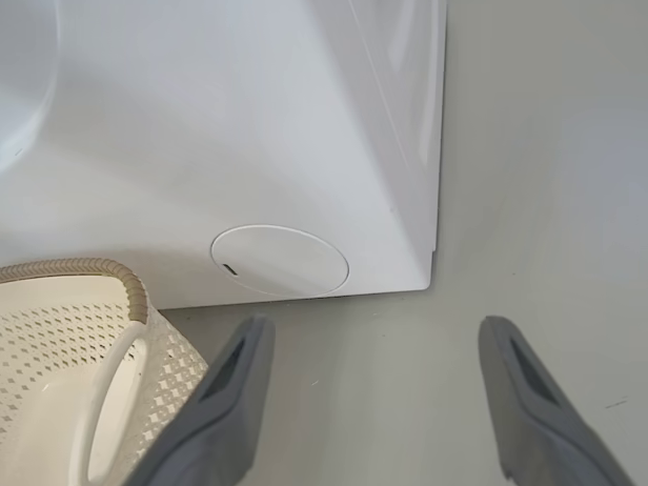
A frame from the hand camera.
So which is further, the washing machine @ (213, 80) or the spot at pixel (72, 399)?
spot at pixel (72, 399)
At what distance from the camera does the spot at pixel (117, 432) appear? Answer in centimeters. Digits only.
32.5
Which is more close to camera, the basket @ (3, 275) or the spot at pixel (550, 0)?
basket @ (3, 275)
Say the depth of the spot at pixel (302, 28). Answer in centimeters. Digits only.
22.6
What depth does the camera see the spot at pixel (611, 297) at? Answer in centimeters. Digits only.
36.5
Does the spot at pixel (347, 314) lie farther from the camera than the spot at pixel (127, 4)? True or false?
true
